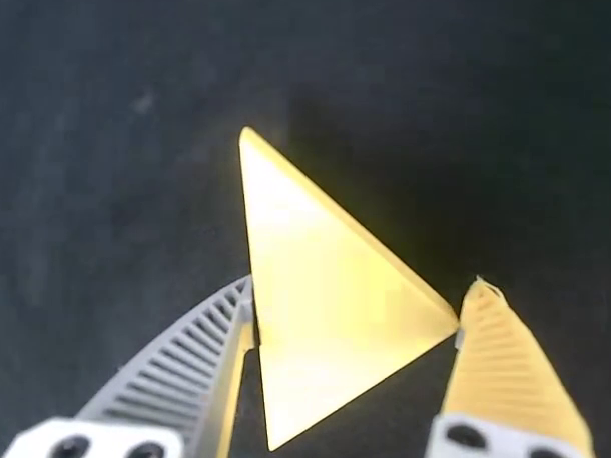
[INFO] lens-to-spot at (x=543, y=110) distance: 0.105 metres
[INFO] lens-to-spot at (x=438, y=212) distance: 0.115 metres
[INFO] lens-to-spot at (x=583, y=195) distance: 0.115 metres
[INFO] lens-to-spot at (x=334, y=89) distance: 0.101 metres
[INFO] lens-to-spot at (x=67, y=189) distance: 0.109 metres
[INFO] lens-to-spot at (x=520, y=175) distance: 0.112 metres
[INFO] the spot at (x=497, y=136) depth estimate: 0.107 metres
[INFO] the spot at (x=583, y=195) ↔ the spot at (x=334, y=89) distance: 0.068 metres
